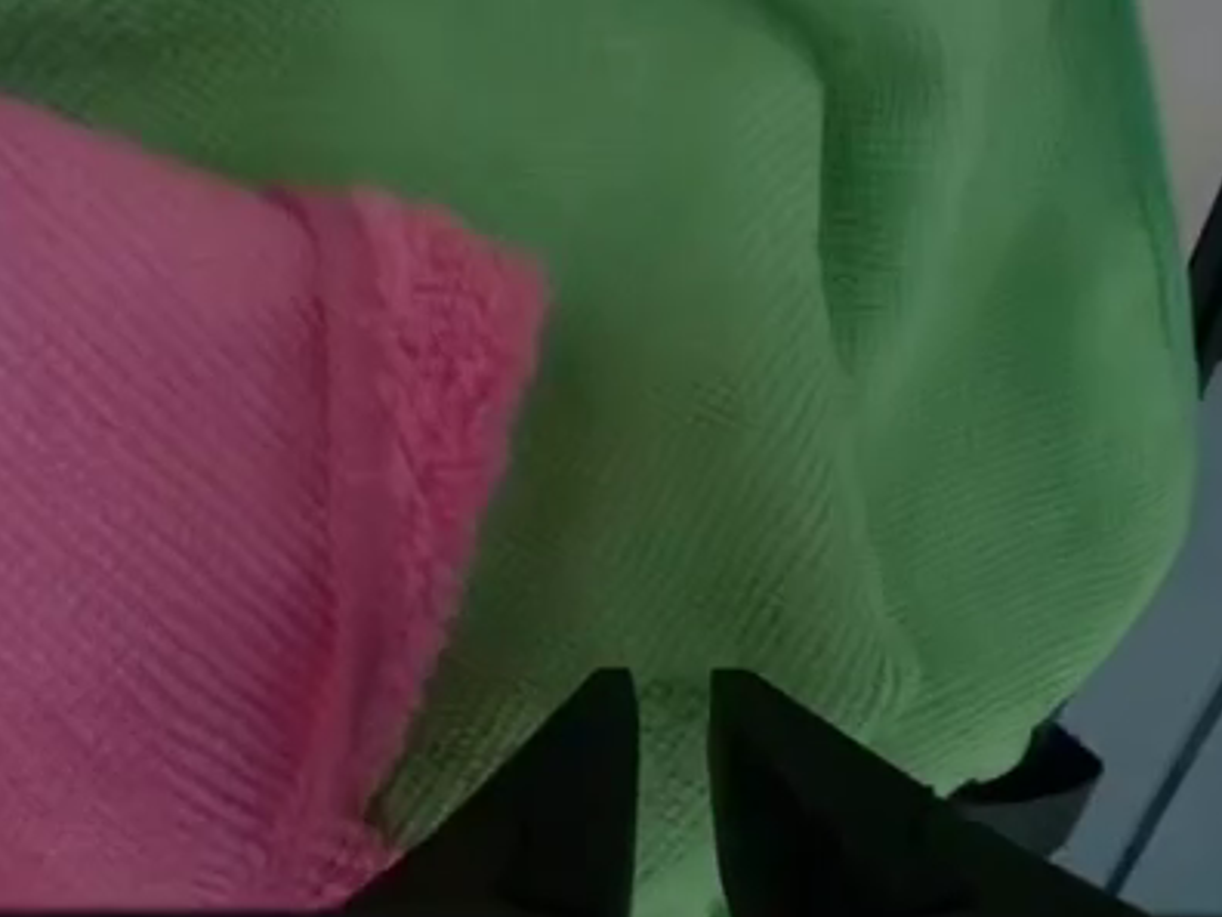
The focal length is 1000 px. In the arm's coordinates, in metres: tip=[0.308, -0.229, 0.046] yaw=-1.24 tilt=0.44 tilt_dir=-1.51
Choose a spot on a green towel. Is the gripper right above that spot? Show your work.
Green towel: pixel (899, 353)
Going straight down, the gripper lands at: (650, 681)
Error right in the image ≈ 0.056 m
Error up in the image ≈ 0.026 m
Image right, in the arm's axes = (cos(yaw), sin(yaw)) = (cos(-1.24), sin(-1.24)) = (0.325, -0.946)
Image up, in the arm's axes = (-sin(yaw), cos(yaw)) = (0.946, 0.325)
Move = error right × image right + error up × image up = 0.056 × (0.325, -0.946) + 0.026 × (0.946, 0.325) = (0.043, -0.045) m
New position = tip + move = (0.308, -0.229) + (0.043, -0.045) = (0.351, -0.274) m
Length of the move = √(0.043² + (-0.045)²) = 0.062 m
Lined up (within 0.02 m)? 0.062 ≥ 0.02, so no
